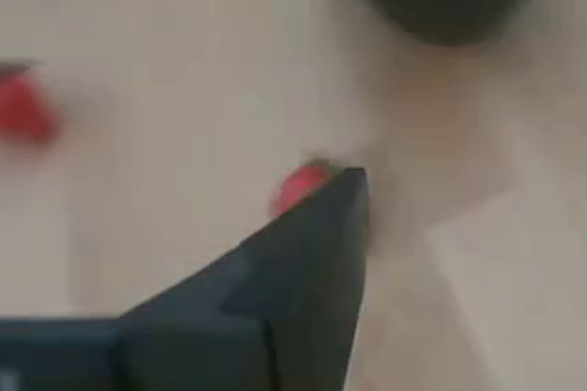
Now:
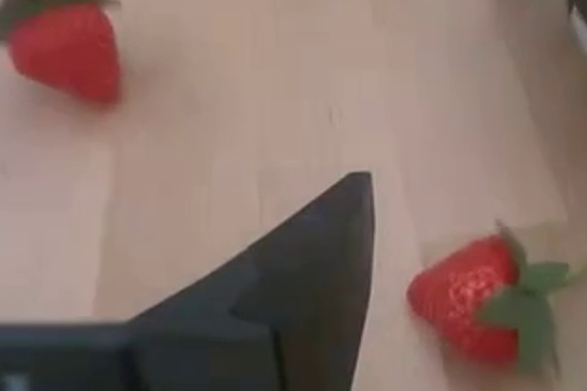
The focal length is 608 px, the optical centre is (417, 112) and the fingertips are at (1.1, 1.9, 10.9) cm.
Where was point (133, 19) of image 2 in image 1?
[55, 72]
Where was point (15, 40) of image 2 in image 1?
out of view
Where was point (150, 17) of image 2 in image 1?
[66, 68]
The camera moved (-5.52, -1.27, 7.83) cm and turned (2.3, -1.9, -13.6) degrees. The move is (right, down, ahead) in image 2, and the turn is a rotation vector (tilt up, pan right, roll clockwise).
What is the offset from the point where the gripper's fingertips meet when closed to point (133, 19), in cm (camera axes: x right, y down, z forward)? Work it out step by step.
In image 1: (55, 72)
Lens distortion: small, but the shift is too small to rely on once the turn is undone
Depth ≈ 22.5 cm
Right of the camera = (x - centre x) × depth / focal length = (133 - 417) × 22.5 / 608 = -10.5 cm
Down from the camera = (y - centre y) × depth / focal length = (19 - 112) × 22.5 / 608 = -3.4 cm
Offset = (right, down, depth) - fingertips = (-10.5, -3.4, 22.5) - (1.1, 1.9, 10.9) = (-11.6, -5.3, 11.6) cm
Between the fingers? no
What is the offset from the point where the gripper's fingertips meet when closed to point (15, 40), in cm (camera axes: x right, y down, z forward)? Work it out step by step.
In image 1: out of view, so can't triangulate
Depth ≈ 18.6 cm
Right of the camera = (x - centre x) × depth / focal length = (15 - 417) × 18.6 / 608 = -12.3 cm
Down from the camera = (y - centre y) × depth / focal length = (40 - 112) × 18.6 / 608 = -2.2 cm
Offset = (right, down, depth) - fingertips = (-12.3, -2.2, 18.6) - (1.1, 1.9, 10.9) = (-13.4, -4.1, 7.7) cm
Between the fingers? no
